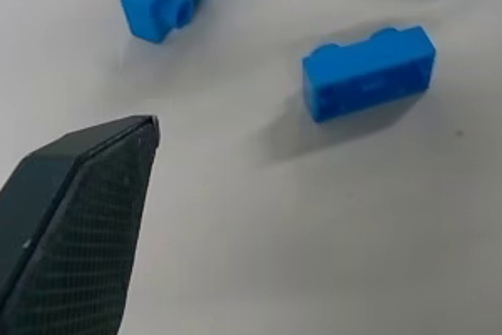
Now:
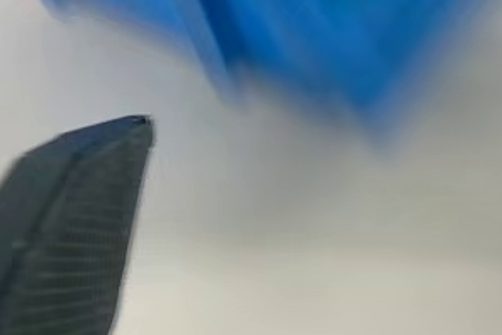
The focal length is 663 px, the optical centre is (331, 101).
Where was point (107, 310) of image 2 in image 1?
on the gripper
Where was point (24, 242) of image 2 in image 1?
on the gripper
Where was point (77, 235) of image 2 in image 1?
on the gripper
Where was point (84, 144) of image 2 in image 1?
on the gripper
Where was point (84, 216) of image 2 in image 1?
on the gripper
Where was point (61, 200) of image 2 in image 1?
on the gripper
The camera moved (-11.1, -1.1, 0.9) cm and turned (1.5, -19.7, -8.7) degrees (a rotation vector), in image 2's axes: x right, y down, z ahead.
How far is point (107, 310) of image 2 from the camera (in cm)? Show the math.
In image 1: it moves with the camera, so can't triangulate
Depth by eye ≈ 8.1 cm
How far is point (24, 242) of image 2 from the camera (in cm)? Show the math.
In image 1: it moves with the camera, so can't triangulate
Depth by eye ≈ 6.4 cm
